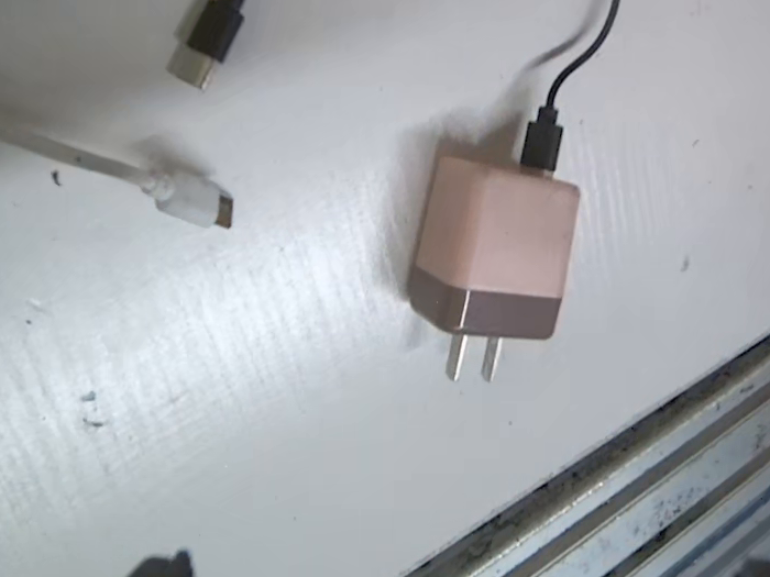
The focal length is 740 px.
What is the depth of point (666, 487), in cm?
29.1
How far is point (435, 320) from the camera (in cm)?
21.1
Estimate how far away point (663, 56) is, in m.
0.25
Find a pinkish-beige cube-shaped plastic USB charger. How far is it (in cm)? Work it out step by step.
Position in the image: (497, 226)
Edge pixels: (416, 257), (564, 290)
Size in pixels = sqrt((564 - 416)^2 + (290 - 257)^2) = 152 px
Real size: about 4.6 cm
Depth = focal length * real size / size in pixels = 740 * 4.6 / 152 = 22.4 cm
